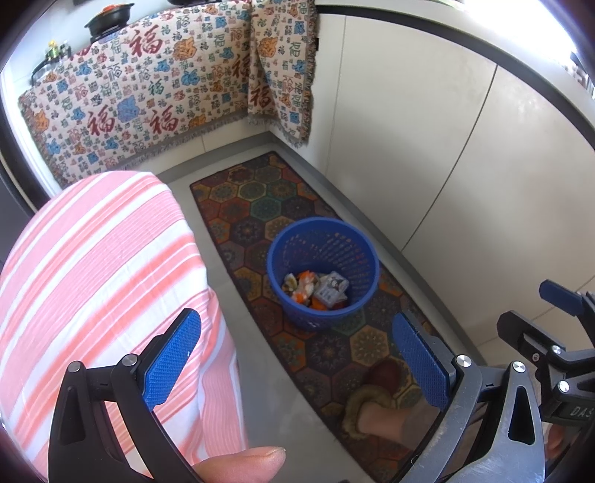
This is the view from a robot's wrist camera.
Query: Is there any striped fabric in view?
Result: Yes, pink and white striped fabric.
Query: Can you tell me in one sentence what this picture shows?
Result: A gripper with blue pads is held over a kitchen floor, where a plastic basket with a few small items in it sits on a patterned runner beside pale cabinets.
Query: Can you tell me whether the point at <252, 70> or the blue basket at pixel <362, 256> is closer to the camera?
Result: The blue basket at pixel <362, 256> is the nearer one.
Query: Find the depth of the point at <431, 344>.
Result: Close to 7.2 cm.
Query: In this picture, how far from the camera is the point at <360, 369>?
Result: Estimated at 56.3 cm.
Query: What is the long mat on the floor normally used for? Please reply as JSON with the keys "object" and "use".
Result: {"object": "floor mat", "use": "covering and protecting the floor and giving a comfortable surface to stand on"}
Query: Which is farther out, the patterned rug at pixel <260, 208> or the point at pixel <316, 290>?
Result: That would be the patterned rug.
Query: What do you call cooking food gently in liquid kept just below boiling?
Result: Simmering
